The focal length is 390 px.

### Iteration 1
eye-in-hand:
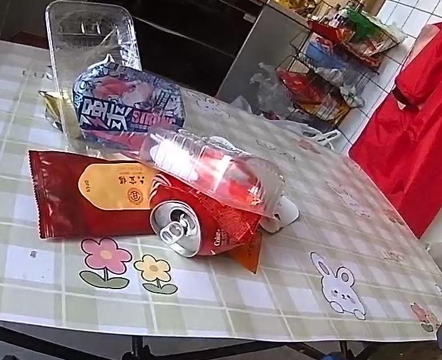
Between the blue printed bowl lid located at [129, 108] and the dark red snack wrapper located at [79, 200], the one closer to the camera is the dark red snack wrapper.
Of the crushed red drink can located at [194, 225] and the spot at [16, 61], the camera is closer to the crushed red drink can located at [194, 225].
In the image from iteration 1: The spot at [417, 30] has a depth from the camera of 1.498 metres.
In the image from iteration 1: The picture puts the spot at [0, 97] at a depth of 0.410 metres.

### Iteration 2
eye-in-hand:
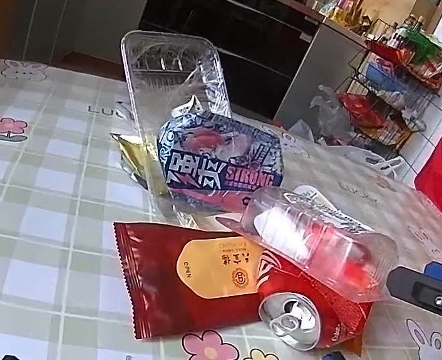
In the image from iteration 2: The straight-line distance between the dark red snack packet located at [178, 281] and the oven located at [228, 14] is 1.978 metres.
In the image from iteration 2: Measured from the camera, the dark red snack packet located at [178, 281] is 0.254 metres away.
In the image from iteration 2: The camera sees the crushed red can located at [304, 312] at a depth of 0.252 metres.
